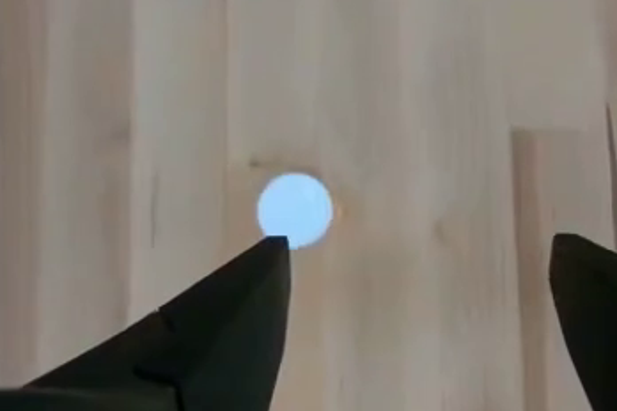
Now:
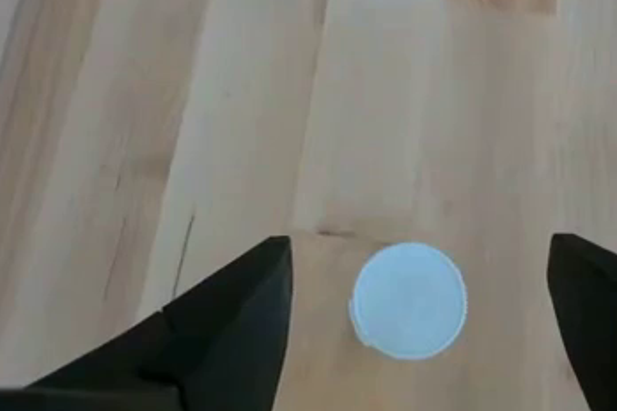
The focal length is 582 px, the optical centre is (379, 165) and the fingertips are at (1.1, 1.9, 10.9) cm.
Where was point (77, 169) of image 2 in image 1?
[62, 148]
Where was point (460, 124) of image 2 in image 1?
[342, 67]
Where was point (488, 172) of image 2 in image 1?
[367, 100]
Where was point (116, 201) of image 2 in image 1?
[96, 168]
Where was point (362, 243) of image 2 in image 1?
[282, 168]
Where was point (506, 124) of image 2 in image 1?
[377, 61]
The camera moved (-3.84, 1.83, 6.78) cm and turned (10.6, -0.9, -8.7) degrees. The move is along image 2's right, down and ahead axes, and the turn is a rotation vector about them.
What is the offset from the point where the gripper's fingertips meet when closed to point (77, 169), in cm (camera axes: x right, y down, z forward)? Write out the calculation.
In image 1: (62, 148)
Lens distortion: small
With the camera's turn undone = (62, 148) rotated by (-10.6, 0.9, 8.7) degrees = (70, 208)
Disparity in y = 208 - 169 = 39 px
Pixels from centre = 208 - 165 = 43 px
Depth = (focal length * move down - pixels from centre * move ahead) / disparity = (582 * 1.83 - 43 * 6.78) / 39 = (1065.06 - 291.54) / 39 = 773.52 / 39 = 19.8 cm
Right of the camera = (x - centre x) * depth / focal length = (77 - 379) * 19.8 / 582 = -10.3 cm
Down from the camera = (y - centre y) * depth / focal length = (169 - 165) * 19.8 / 582 = 0.1 cm
Offset = (right, down, depth) - fingertips = (-10.3, 0.1, 19.8) - (1.1, 1.9, 10.9) = (-11.4, -1.8, 8.9) cm
Between the fingers? no
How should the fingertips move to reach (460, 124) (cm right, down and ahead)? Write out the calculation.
In image 1: (342, 67)
Lens distortion: small
With the camera's turn undone = (342, 67) rotated by (-10.6, 0.9, 8.7) degrees = (359, 172)
Disparity in x = 359 - 460 = -101 px
Pixels from centre = 359 - 379 = -20 px
Depth = (focal length * move right - pixels from centre * move ahead) / disparity = (582 * (-3.84) - (-20) * 6.78) / (-101) = (-2234.88 - (-135.6)) / (-101) = -2099.28 / (-101) = 20.8 cm
Right of the camera = (x - centre x) * depth / focal length = (460 - 379) * 20.8 / 582 = 2.9 cm
Down from the camera = (y - centre y) * depth / focal length = (124 - 165) * 20.8 / 582 = -1.5 cm
Offset = (right, down, depth) - fingertips = (2.9, -1.5, 20.8) - (1.1, 1.9, 10.9) = (1.8, -3.4, 9.9) cm
Between the fingers? no
